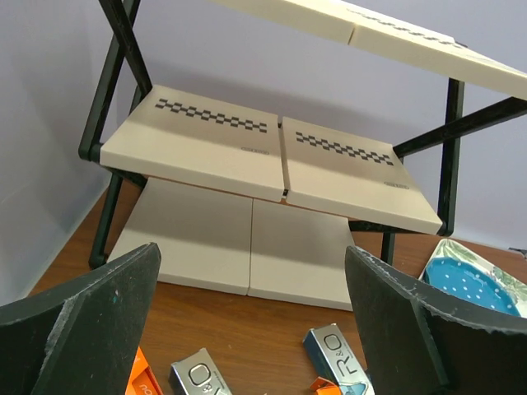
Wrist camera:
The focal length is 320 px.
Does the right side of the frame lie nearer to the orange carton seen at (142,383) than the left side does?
no
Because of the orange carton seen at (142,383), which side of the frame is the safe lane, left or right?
right
